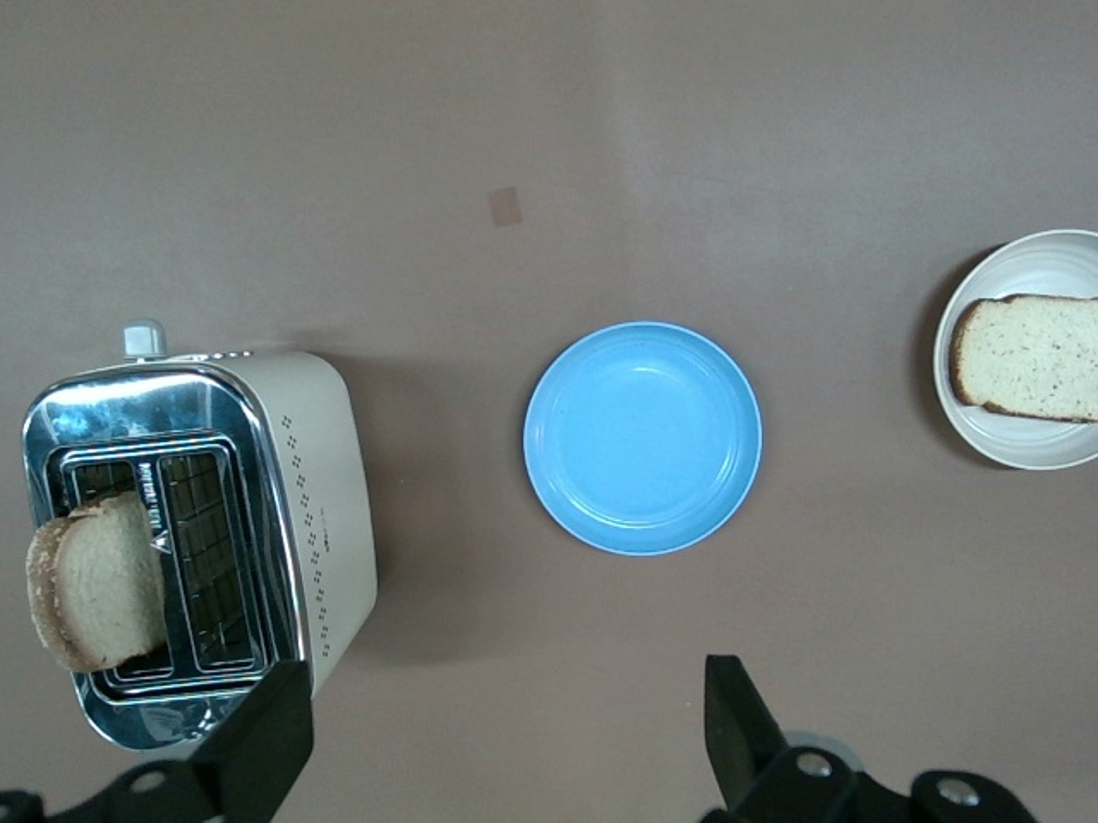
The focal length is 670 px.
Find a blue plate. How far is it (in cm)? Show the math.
Location: (642, 438)
Endpoints: (524, 438), (760, 438)
Size in the image = 760 - 524 = 236 px
True size ~ 20.0 cm
Distance from the camera = focal length * true size / size in the image = 670 * 20.0 / 236 = 56.8 cm
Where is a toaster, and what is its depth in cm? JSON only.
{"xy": [237, 450], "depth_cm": 39.7}
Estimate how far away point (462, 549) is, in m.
0.594
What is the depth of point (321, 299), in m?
0.563
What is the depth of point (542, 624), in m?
0.604
